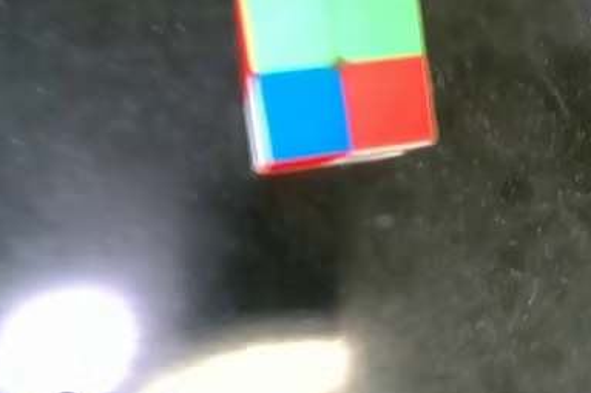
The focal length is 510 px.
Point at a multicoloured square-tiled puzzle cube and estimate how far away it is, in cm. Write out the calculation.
Location: (337, 79)
Opposite edges: (244, 77), (425, 54)
Span in pixels = sqrt((425 - 244)^2 + (77 - 54)^2) = 182 px
Actual span ≈ 5.2 cm
Distance = focal length * actual span / span in pixels = 510 * 5.2 / 182 = 14.6 cm
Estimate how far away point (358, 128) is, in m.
0.144
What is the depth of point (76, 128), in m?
0.178
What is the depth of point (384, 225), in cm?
19.7
